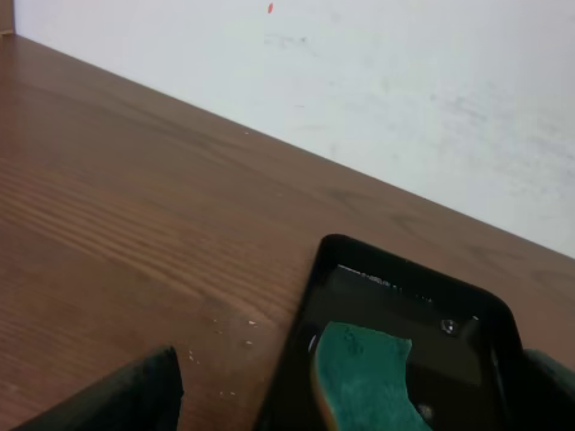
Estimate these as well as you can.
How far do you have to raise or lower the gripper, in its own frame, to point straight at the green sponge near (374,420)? 145 mm down.
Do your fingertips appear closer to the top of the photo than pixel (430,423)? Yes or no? Yes.
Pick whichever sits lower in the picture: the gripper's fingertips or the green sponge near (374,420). The green sponge near (374,420).
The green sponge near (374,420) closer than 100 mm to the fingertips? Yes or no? No.
